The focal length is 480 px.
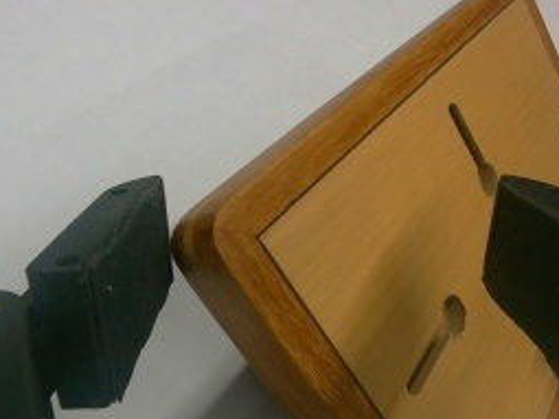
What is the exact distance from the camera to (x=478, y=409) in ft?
0.377

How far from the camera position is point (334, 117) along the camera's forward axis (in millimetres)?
102

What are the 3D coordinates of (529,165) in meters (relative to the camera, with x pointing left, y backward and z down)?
(-0.088, -0.164, -0.015)

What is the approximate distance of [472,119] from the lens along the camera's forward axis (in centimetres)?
14.3

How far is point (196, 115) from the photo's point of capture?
0.657ft

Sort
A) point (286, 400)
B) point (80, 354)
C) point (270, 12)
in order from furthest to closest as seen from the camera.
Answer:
point (270, 12), point (286, 400), point (80, 354)

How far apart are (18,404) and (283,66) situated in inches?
8.00

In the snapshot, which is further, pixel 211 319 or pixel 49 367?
pixel 211 319

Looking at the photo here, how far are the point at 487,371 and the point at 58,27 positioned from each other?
0.210 metres

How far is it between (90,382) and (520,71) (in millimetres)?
172

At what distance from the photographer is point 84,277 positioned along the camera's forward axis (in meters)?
0.070

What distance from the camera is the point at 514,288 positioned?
0.316ft

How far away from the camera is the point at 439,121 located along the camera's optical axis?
129mm

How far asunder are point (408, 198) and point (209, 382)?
0.262 ft

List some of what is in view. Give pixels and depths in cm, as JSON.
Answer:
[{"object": "board", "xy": [382, 229], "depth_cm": 10.3}]

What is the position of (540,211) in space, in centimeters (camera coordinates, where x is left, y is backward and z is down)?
(-4.9, -8.8, 0.0)

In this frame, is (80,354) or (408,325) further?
(408,325)

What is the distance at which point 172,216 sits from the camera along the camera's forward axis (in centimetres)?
17.0
